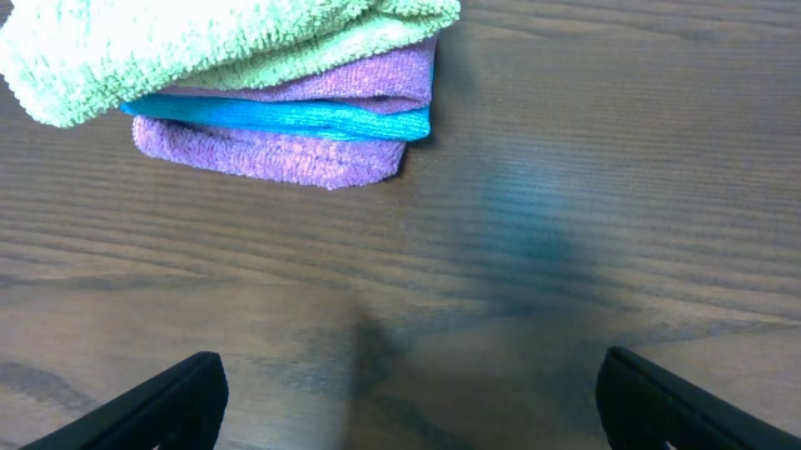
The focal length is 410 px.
Query: How far left or right of the fingertips is the green cloth at (93, 51)?
A: right 10 centimetres
B: left 10 centimetres
Result: B: left 10 centimetres
Query: in the cam frame, jaws up or down toward the green cloth at (93, 51)
A: down
B: up
Result: B: up
Query: The pink-purple cloth at (382, 83): offset from the fingertips, in the hand frame?
A: left 1 centimetre, down 5 centimetres, forward 10 centimetres
B: left 1 centimetre, up 5 centimetres, forward 10 centimetres
Result: B: left 1 centimetre, up 5 centimetres, forward 10 centimetres
